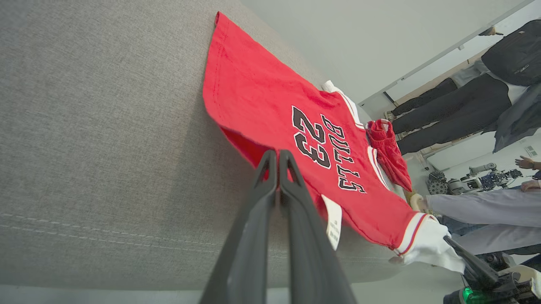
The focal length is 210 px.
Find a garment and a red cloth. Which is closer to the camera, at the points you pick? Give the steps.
Garment: pixel (273, 113), depth ~ 28.4 cm
Red cloth: pixel (391, 161), depth ~ 49.8 cm
Compare the depths: 28.4 < 49.8
Answer: garment
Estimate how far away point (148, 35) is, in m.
0.201
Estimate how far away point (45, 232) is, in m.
0.132
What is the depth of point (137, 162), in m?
0.165
